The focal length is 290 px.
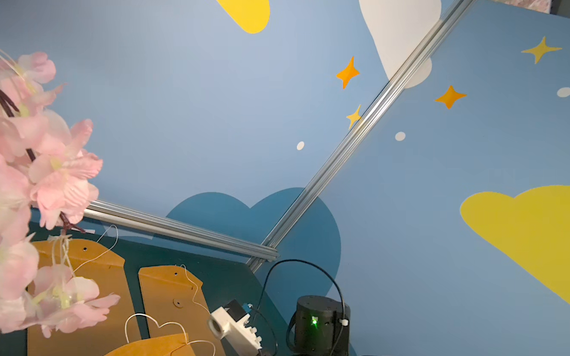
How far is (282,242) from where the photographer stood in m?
0.958

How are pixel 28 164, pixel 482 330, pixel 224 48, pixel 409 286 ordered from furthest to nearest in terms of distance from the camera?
pixel 409 286 → pixel 482 330 → pixel 224 48 → pixel 28 164

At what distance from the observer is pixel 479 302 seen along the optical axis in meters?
0.669

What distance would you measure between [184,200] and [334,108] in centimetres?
45.9

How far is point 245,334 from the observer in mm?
333

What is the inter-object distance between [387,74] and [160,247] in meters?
0.747

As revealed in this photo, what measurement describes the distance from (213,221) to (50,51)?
497mm

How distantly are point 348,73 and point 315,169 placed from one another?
0.258m

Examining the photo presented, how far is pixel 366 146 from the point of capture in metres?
0.918

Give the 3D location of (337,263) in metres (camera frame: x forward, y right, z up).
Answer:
(0.844, 0.149, -0.237)

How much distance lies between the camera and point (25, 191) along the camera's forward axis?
11.6 centimetres

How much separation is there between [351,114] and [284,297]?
0.549 metres

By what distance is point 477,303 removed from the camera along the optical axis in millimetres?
671

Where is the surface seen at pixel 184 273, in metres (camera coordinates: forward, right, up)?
(0.613, -0.233, -0.207)

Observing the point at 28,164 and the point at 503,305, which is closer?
the point at 28,164

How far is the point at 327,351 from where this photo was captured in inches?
13.05

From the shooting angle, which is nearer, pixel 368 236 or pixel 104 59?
pixel 104 59

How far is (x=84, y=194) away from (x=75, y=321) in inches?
2.73

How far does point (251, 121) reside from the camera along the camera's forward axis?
691mm

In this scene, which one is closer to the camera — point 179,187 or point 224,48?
point 224,48

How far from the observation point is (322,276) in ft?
2.801

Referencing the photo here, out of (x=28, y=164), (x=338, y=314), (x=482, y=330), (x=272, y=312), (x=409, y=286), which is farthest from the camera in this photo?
(x=272, y=312)

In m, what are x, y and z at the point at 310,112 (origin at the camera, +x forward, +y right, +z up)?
(0.790, 0.057, 0.148)
